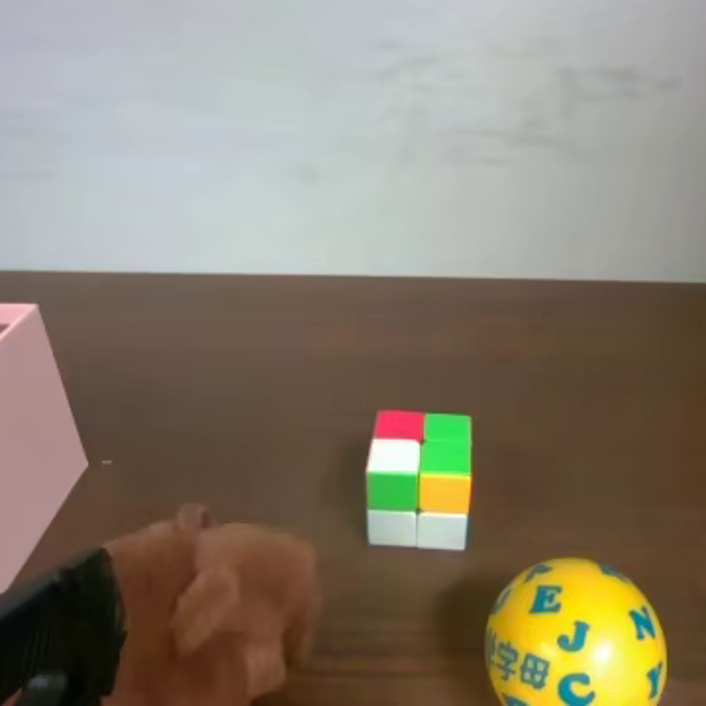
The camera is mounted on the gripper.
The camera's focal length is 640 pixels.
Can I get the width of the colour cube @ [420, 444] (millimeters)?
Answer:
About 49 mm.
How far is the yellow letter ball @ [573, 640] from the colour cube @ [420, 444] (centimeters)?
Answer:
About 12.4 cm.
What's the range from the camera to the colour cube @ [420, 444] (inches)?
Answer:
About 12.2 in.
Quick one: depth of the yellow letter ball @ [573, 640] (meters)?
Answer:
About 0.210 m.
